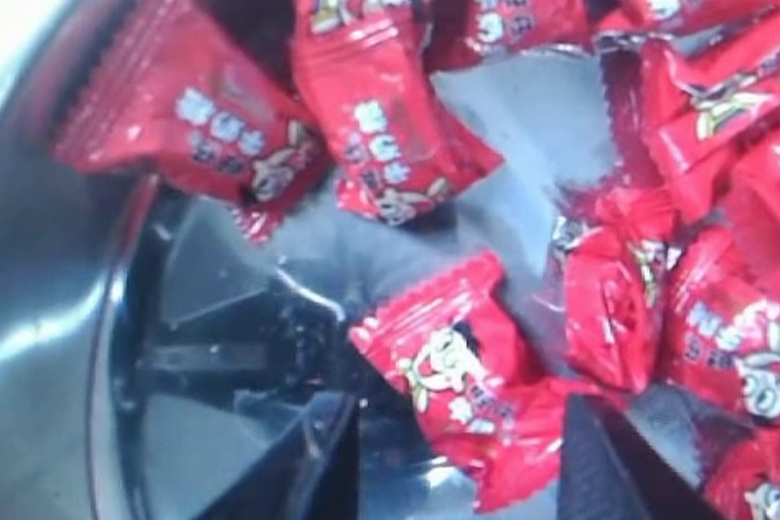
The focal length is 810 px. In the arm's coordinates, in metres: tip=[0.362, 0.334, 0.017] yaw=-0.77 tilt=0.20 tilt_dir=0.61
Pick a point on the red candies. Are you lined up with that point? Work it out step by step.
Red candies: pixel (447, 370)
Spot straight below the gripper: (461, 409)
Error right in the picture ≈ -0.002 m
Error up in the picture ≈ 0.006 m
Picture right, in the arm's axes = (cos(yaw), sin(yaw)) = (cos(-0.77), sin(-0.77)) = (0.718, -0.696)
Picture up, in the arm's axes = (-sin(yaw), cos(yaw)) = (0.696, 0.718)
Move = error right · picture right + error up · picture up = -0.002 · (0.718, -0.696) + 0.006 · (0.696, 0.718) = (0.003, 0.006) m
Goal = tip + move = (0.362, 0.334) + (0.003, 0.006) = (0.365, 0.340) m
Length of the move = √(0.003² + 0.006²) = 0.007 m
Lined up (within 0.02 m)? 0.007 < 0.02, so yes
